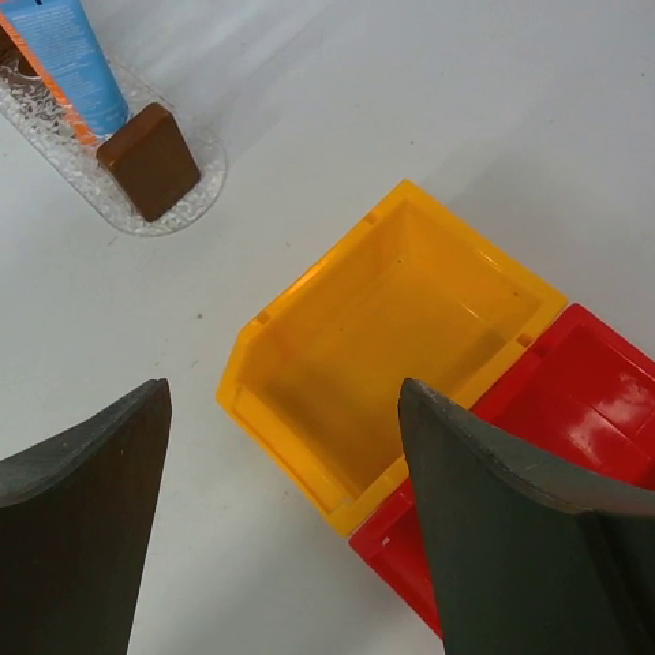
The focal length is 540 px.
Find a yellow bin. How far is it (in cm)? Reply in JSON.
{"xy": [412, 296], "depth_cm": 38.1}
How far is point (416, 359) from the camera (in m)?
0.366
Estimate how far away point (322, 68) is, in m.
0.465
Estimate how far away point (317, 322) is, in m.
0.358
